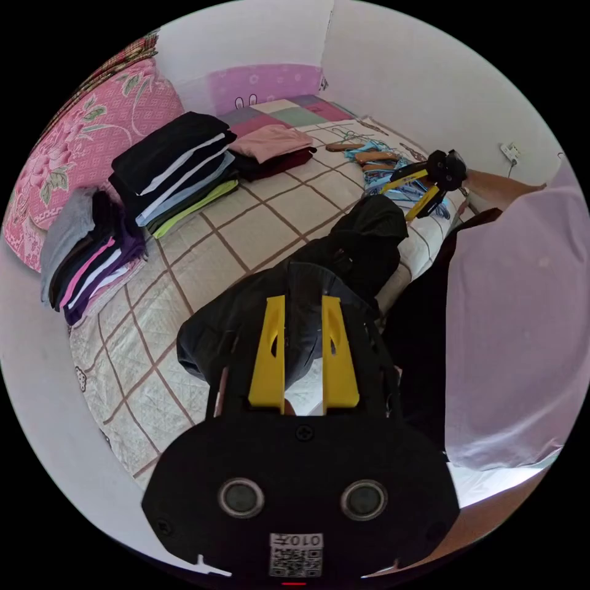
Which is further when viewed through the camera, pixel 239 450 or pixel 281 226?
pixel 281 226

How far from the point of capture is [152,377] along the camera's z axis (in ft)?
1.25

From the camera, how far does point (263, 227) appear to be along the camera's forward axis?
53.8 centimetres

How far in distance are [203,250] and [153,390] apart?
47.7 centimetres

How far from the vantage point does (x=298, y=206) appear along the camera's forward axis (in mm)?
573

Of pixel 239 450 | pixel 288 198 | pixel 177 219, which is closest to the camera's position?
pixel 239 450

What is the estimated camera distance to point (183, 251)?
500 mm

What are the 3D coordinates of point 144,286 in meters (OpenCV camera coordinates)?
(-0.529, -0.050, 0.456)

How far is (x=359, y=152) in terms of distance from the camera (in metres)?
0.68

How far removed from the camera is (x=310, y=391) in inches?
16.45

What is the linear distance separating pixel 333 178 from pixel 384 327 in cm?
64.9

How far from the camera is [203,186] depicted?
461 mm

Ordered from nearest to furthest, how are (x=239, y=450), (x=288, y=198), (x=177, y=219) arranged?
(x=239, y=450), (x=177, y=219), (x=288, y=198)

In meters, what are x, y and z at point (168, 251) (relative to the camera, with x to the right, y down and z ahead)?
(-0.458, -0.178, 0.498)

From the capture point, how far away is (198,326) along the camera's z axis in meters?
0.37

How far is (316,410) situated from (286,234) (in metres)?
0.54

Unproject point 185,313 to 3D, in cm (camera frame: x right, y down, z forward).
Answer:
(-32.7, 3.7, 44.4)

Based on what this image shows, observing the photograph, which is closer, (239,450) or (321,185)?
(239,450)

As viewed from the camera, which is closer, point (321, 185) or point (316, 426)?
point (316, 426)

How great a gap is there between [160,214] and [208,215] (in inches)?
7.09

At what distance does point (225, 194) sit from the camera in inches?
22.77

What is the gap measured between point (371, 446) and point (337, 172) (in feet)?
2.97

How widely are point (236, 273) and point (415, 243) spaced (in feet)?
2.19
